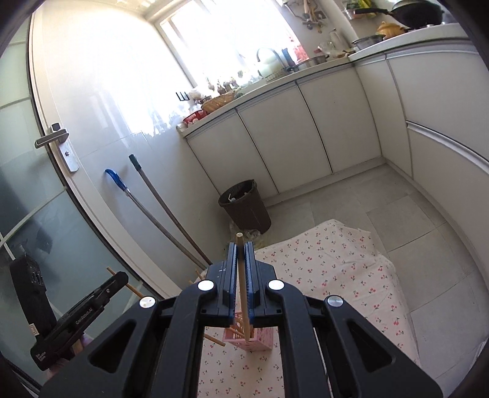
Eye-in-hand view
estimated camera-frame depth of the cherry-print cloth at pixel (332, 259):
17.8 inches.
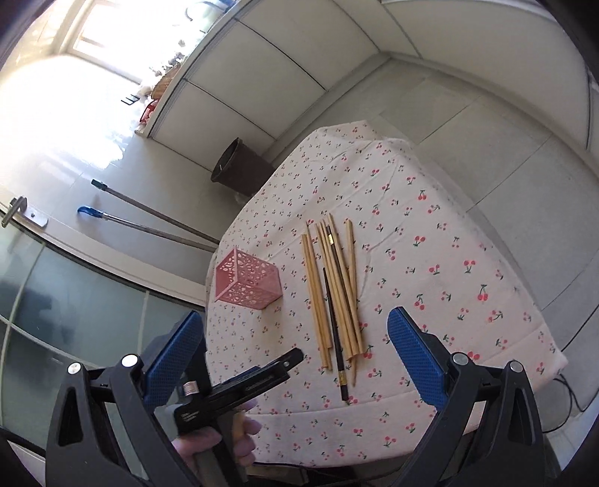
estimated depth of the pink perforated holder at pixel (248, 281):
14.4 inches.
